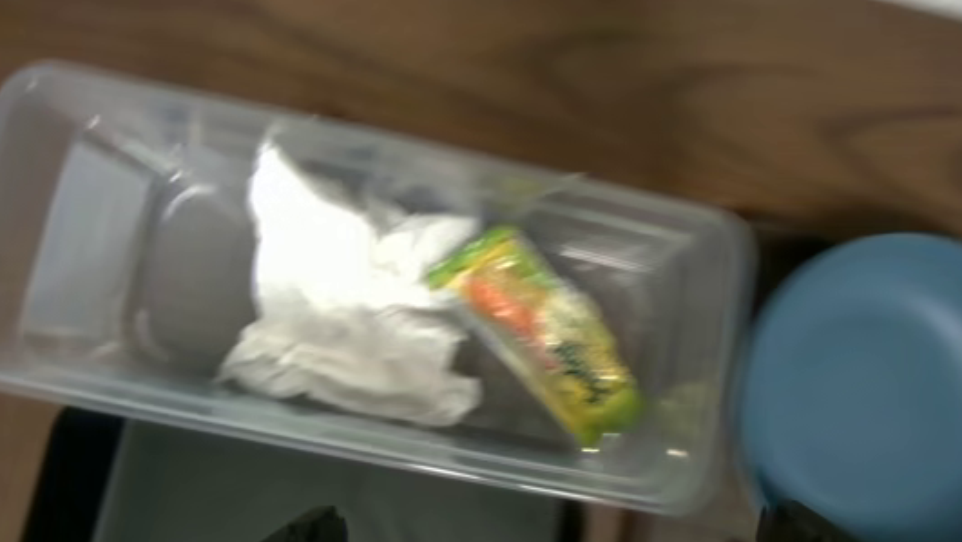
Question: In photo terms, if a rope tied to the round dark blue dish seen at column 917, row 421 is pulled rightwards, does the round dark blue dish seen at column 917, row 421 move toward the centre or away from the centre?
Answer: Away from the centre.

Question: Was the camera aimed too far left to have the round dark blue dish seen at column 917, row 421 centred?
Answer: Yes.

